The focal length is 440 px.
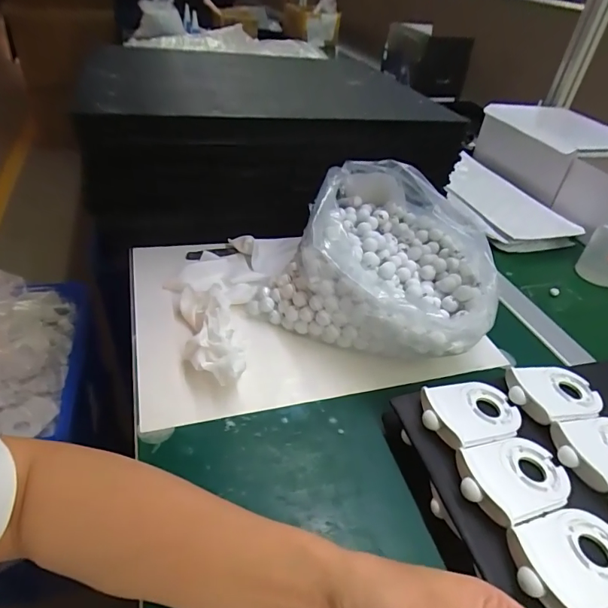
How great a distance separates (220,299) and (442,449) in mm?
256

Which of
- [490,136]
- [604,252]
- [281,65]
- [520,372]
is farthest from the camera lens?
[490,136]

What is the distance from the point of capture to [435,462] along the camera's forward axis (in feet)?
1.122

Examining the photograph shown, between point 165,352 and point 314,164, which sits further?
point 314,164

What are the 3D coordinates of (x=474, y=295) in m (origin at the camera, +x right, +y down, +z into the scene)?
(0.171, -0.009, 0.445)

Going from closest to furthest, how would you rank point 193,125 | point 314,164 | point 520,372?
point 520,372
point 193,125
point 314,164

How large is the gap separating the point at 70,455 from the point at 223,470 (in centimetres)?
11.1

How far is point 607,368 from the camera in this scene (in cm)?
45.0

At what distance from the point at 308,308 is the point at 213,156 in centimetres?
21.5

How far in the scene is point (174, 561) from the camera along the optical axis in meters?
0.254

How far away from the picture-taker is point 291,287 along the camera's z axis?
46.9 centimetres

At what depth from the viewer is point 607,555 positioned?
0.957 feet

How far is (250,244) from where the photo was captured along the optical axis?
0.565 m

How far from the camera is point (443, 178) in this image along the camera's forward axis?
2.105 feet

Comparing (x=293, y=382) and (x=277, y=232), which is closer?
(x=293, y=382)

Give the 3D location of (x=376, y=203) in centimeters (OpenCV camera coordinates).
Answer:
(9.4, -12.9, 57.2)

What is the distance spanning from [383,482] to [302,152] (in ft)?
1.232

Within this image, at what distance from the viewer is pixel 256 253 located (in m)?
0.574

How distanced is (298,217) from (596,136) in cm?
87.1

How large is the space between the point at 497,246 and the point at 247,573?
60.2 cm

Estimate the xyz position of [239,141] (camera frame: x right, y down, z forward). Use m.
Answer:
(-0.073, -0.184, 0.501)

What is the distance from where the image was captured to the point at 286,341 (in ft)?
1.516

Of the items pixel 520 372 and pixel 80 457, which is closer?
pixel 80 457
